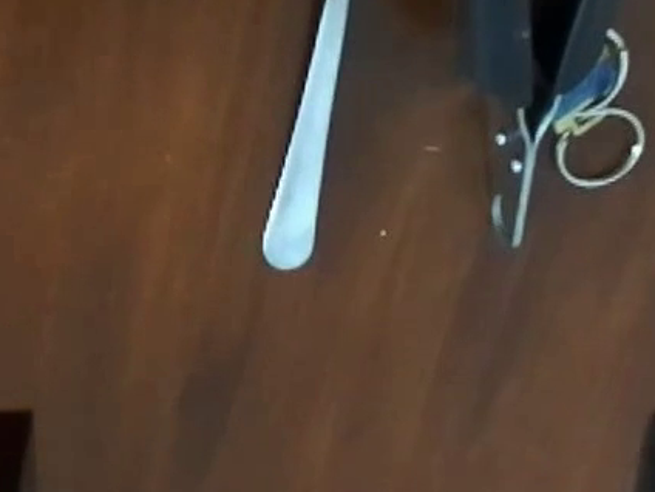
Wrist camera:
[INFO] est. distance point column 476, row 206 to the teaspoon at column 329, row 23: 6.9 cm
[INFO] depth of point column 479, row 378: 34.7 cm
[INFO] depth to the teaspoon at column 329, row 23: 28.8 cm
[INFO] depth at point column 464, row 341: 34.1 cm
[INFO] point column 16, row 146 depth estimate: 28.4 cm
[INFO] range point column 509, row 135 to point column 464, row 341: 6.9 cm
